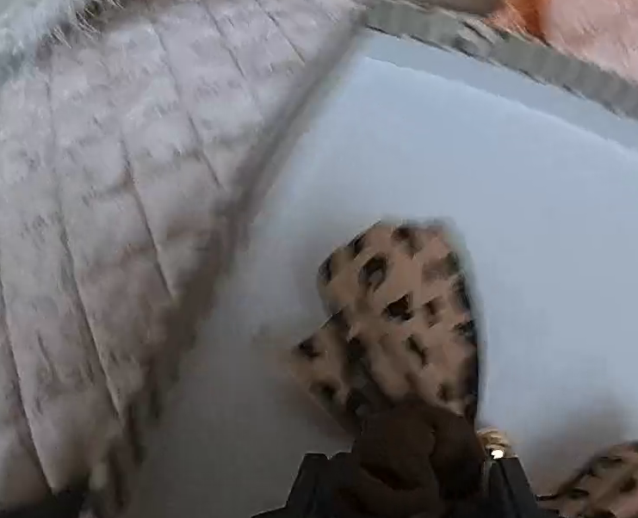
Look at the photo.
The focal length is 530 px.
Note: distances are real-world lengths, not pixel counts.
Pixel x=71, y=156 and pixel x=268, y=410 are 152 millimeters apart.
The depth of pixel x=403, y=159 is 215 millimeters.
Seen from the camera, of pixel x=71, y=156 and pixel x=268, y=410 the further one is pixel x=71, y=156.
Looking through the camera, pixel x=337, y=84 is about 237 millimeters away.
The z-distance from the camera to pixel x=149, y=330 is 178 millimeters.
